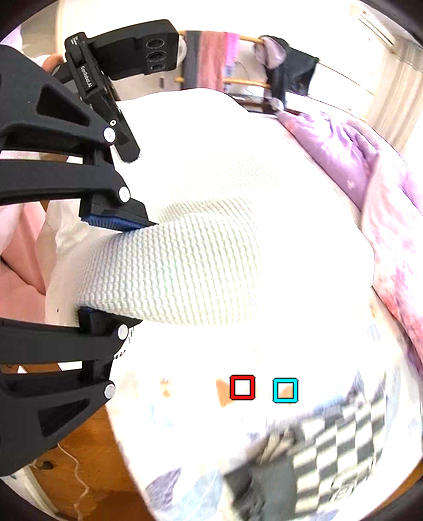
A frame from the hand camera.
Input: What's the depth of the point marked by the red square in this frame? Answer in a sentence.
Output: Measured from the camera, the point marked by the red square is 31.5 centimetres away.
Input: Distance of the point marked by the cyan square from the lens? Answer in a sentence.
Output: The point marked by the cyan square sits 31.2 centimetres from the camera.
